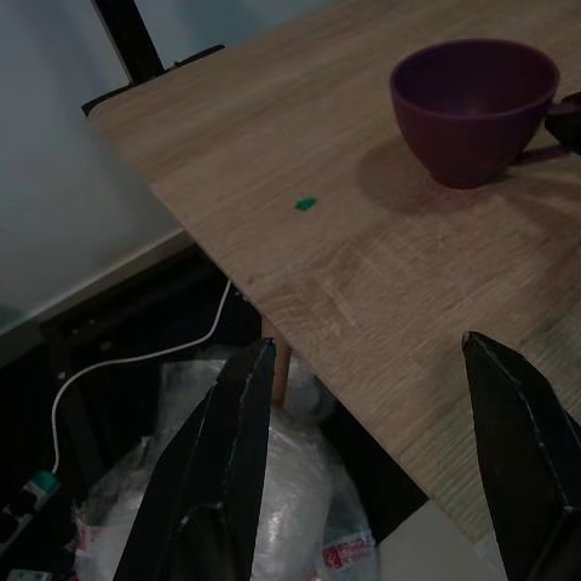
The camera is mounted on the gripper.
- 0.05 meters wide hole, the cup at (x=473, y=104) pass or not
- Nope.
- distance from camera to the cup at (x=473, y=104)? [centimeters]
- 34.2 centimeters.
